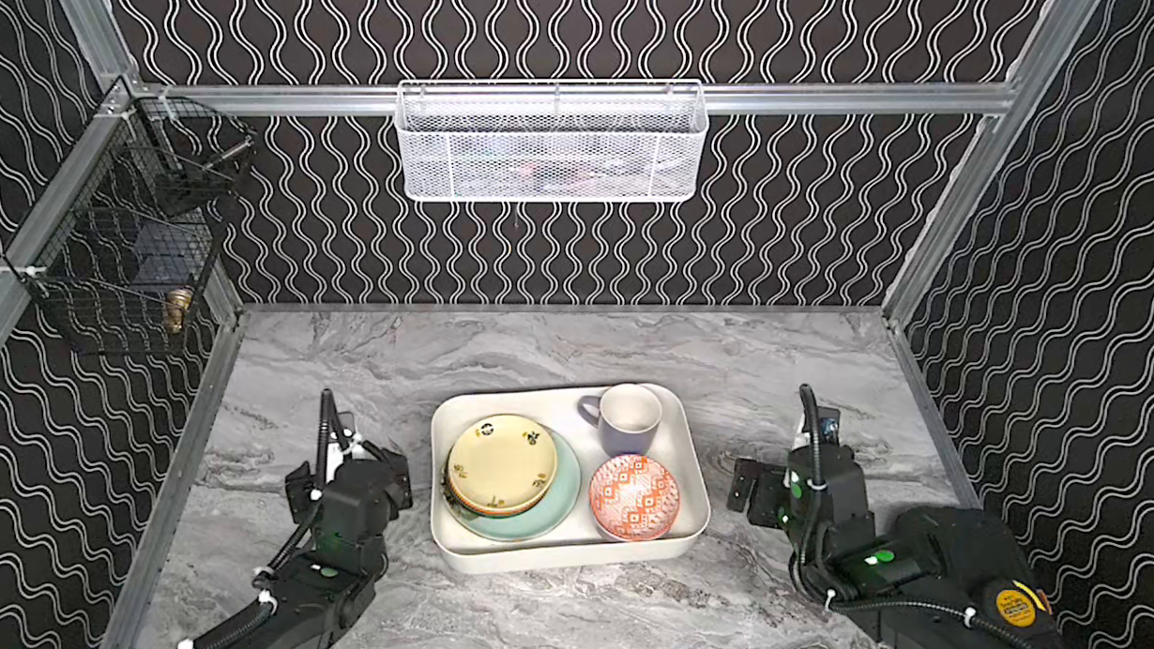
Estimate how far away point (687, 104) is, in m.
0.95
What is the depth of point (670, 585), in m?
0.92
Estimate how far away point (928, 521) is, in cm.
90.4
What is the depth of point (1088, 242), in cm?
83.2
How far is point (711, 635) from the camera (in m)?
0.88
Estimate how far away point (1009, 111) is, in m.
0.94
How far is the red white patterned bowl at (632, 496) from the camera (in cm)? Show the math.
Endpoints: (601, 465), (664, 528)
Actual size ≈ 11.7 cm
Size in pixels = sqrt((664 - 601)^2 + (528 - 465)^2) = 89 px
Focal length ≈ 700 px
Depth = focal length * actual size / size in pixels = 700 * 11.7 / 89 = 92.0 cm
